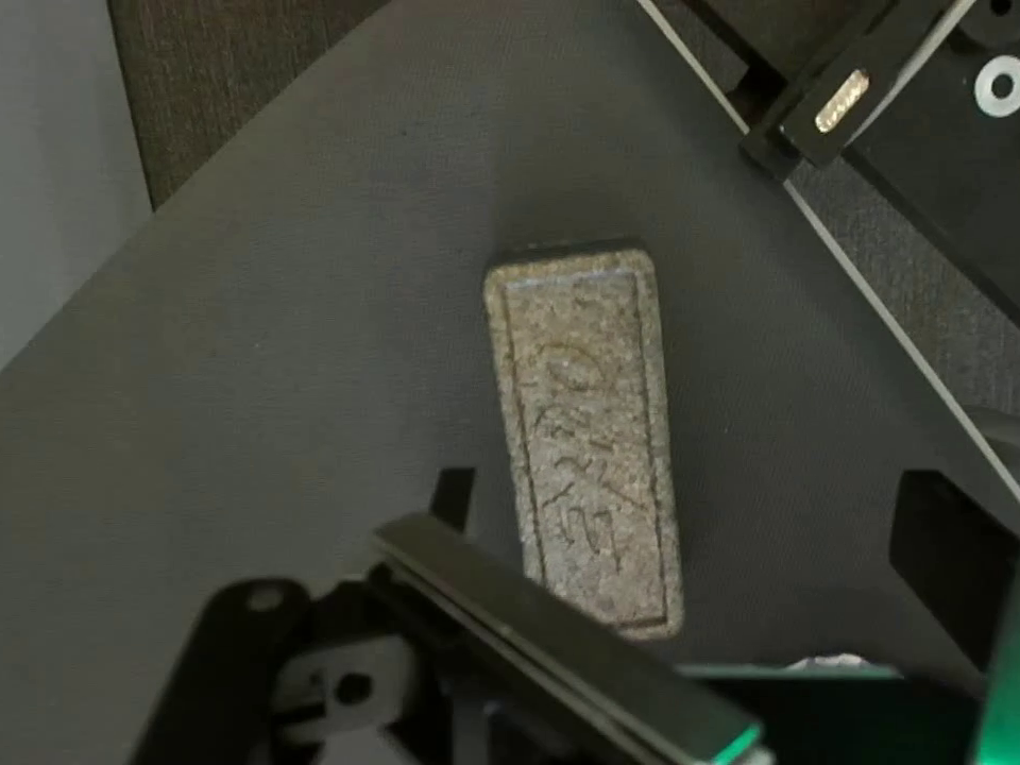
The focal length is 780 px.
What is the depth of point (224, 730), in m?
0.08
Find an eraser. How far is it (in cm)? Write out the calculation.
Position in the image: (587, 436)
Edge pixels: (510, 458), (669, 440)
Size in the image = √((669 − 510)² + (458 − 440)²) = 160 px
Actual size ≈ 5.3 cm
Depth = focal length × actual size ÷ size in the image = 780 × 5.3 ÷ 160 = 25.8 cm
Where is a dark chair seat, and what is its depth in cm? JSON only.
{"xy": [316, 320], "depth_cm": 26.6}
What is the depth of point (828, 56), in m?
0.24
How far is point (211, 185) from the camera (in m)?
0.26
